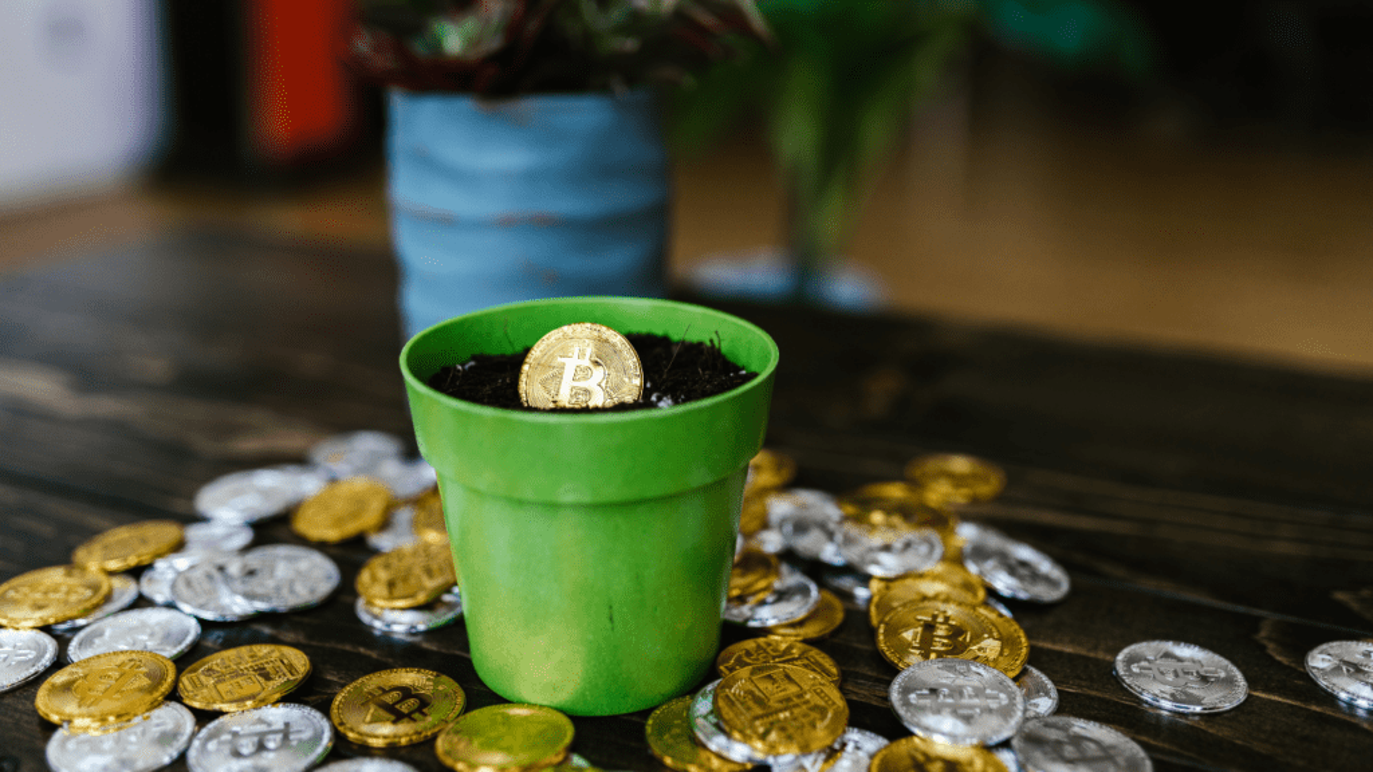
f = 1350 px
Question: Depth comparison between the blue ceramic planter at (524, 200) and the gold coin at (933, 757): which is farther? Answer in a sentence.
Answer: Depth comparison of the blue ceramic planter at (524, 200) and the gold coin at (933, 757): the farther is the blue ceramic planter.

Question: Width of the blue ceramic planter at (524, 200) please. In cm, please. Answer in a sentence.
Answer: Width-wise, the blue ceramic planter at (524, 200) comes in at 11.8 cm.

Question: Give me the depth of the green plastic pot at (590, 511). In cm, please. Answer in a sentence.
Answer: The depth of the green plastic pot at (590, 511) is 37.7 cm.

Question: Roughly how long would you say the scattered coin at (106, 688) is? In cm, please. Answer in a sentence.
Answer: Tip to tip, the scattered coin at (106, 688) measures about 4.2 cm.

Question: The green plastic pot at (590, 511) — how long is it? In cm, please. Answer in a sentence.
Answer: End to end, the green plastic pot at (590, 511) spans about 11.9 cm.

